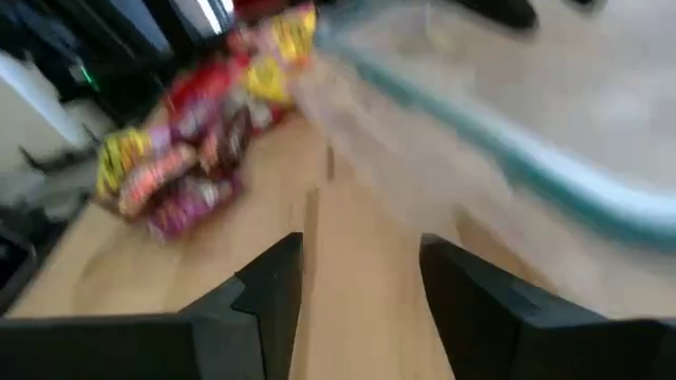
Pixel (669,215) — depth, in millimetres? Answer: Around 145 millimetres.
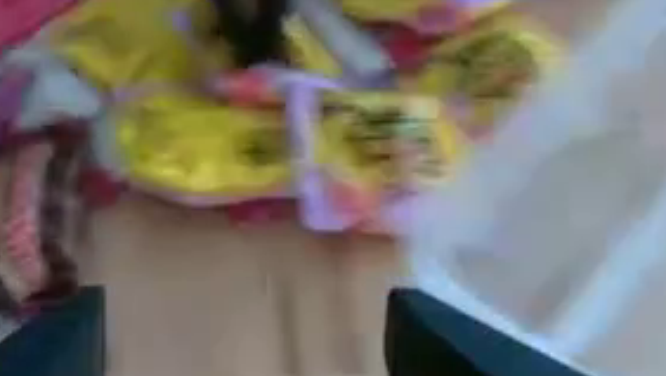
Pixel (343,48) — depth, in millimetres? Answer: Around 350 millimetres.
